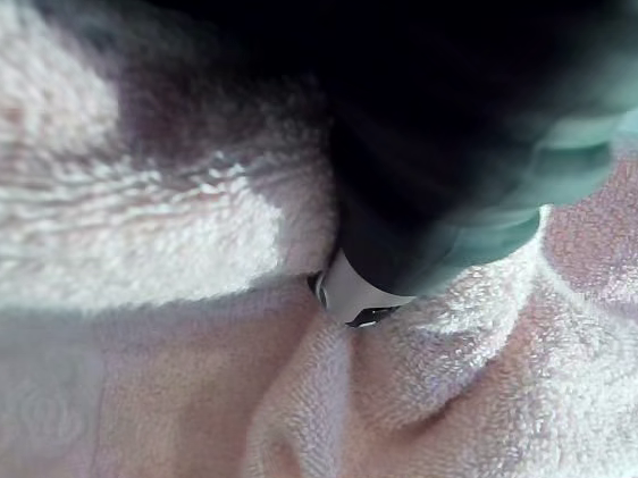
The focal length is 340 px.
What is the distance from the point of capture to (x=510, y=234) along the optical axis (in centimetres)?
7.2

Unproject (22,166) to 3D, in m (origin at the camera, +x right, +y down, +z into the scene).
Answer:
(-0.060, -0.015, 0.075)

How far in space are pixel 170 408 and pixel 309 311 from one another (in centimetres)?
5.9

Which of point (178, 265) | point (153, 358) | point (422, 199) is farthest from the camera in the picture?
point (153, 358)

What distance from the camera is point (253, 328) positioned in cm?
11.1

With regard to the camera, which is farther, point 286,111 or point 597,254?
point 597,254

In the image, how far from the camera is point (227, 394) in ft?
0.374

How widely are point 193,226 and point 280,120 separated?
0.033 meters

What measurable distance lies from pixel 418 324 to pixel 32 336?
0.116 m

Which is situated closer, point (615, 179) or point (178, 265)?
point (178, 265)

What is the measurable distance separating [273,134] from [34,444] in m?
0.128

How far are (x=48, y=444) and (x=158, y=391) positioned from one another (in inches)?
1.58

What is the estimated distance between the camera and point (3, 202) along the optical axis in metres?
0.076

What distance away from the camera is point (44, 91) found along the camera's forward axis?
7.4 centimetres

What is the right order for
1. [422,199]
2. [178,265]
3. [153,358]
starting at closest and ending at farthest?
[422,199]
[178,265]
[153,358]

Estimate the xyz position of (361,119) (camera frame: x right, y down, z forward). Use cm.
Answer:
(0.8, -2.3, 6.7)

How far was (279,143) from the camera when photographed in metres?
0.085

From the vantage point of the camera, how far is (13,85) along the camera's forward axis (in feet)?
0.230

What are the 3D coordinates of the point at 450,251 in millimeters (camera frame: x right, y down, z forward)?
(28, 3, 71)

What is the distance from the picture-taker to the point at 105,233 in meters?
0.083

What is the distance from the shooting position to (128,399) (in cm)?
11.8

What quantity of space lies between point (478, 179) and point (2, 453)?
0.526 feet

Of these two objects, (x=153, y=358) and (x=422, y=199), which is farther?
(x=153, y=358)
